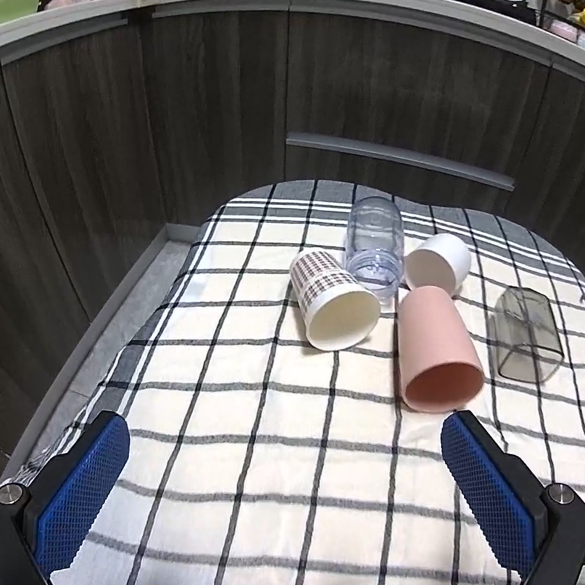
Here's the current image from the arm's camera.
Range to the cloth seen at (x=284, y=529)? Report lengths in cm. 24.9 centimetres
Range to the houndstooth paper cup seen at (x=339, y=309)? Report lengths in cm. 34.0 centimetres
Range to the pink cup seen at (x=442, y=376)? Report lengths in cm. 32.3 centimetres
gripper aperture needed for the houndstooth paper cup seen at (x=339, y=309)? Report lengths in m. 0.062 metres
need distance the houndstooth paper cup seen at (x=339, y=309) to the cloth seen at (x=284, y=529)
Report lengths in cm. 19.4 centimetres
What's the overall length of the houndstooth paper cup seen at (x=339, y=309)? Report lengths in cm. 10.1 centimetres
